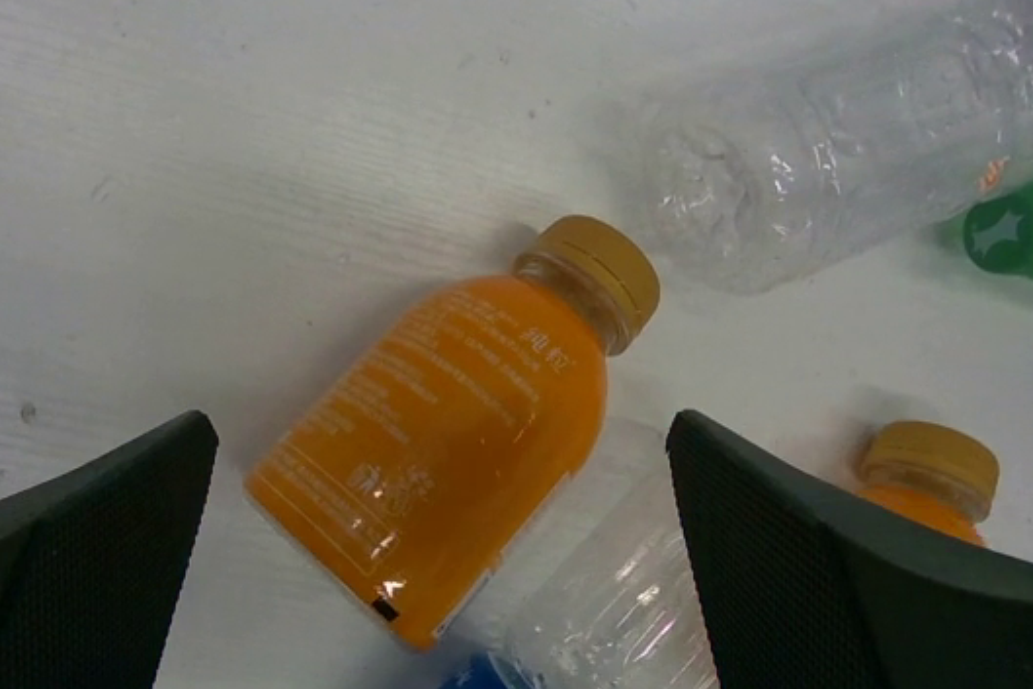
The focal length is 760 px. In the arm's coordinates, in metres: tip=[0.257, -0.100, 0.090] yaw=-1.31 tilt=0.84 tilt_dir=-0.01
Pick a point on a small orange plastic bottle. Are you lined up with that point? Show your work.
Small orange plastic bottle: at (481, 364)
Going straight down, the gripper lands at: (405, 445)
Error right in the image ≈ 0.019 m
Error up in the image ≈ 0.018 m
Image right, in the arm's axes = (cos(yaw), sin(yaw)) = (cos(-1.31), sin(-1.31)) = (0.258, -0.966)
Image up, in the arm's axes = (-sin(yaw), cos(yaw)) = (0.966, 0.258)
Move = error right * image right + error up * image up = 0.019 * (0.258, -0.966) + 0.018 * (0.966, 0.258) = (0.022, -0.014) m
Goal = tip + move = (0.257, -0.100) + (0.022, -0.014) = (0.279, -0.114) m
Distance to move = sqrt(0.022^2 + (-0.014)^2) = 0.026 m
Lined up (within 0.02 m)? 0.026 >= 0.02, so no
